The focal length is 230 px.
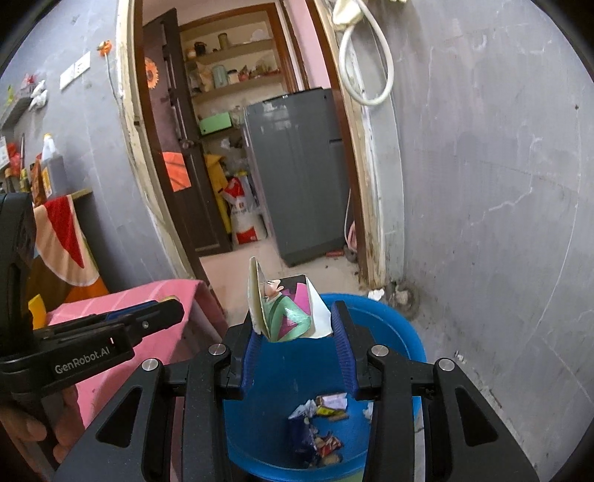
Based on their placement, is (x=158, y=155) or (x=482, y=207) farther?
(x=158, y=155)

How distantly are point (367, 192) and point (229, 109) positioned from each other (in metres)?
1.44

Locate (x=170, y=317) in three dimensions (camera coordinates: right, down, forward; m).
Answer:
(-0.084, 0.047, 0.132)

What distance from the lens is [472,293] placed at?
443mm

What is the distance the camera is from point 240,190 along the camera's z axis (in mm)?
1442

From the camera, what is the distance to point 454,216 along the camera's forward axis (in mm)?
471

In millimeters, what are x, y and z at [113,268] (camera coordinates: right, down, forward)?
(-656, 79, 628)

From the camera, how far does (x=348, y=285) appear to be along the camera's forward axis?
0.94 meters

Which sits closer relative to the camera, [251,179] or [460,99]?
[460,99]

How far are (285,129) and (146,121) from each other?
1.855 ft

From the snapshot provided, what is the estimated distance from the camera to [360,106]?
1.864 feet

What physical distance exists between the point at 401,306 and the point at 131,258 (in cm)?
96.0

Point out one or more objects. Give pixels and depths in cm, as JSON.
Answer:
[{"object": "folded printed paper carton", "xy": [287, 311], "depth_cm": 11.1}]

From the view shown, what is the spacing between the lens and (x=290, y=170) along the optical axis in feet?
3.14

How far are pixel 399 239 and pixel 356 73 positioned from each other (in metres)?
0.58

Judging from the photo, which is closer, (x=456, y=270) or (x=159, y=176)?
(x=456, y=270)

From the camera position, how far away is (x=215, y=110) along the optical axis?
4.906 feet

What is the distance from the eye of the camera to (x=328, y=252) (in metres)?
1.17
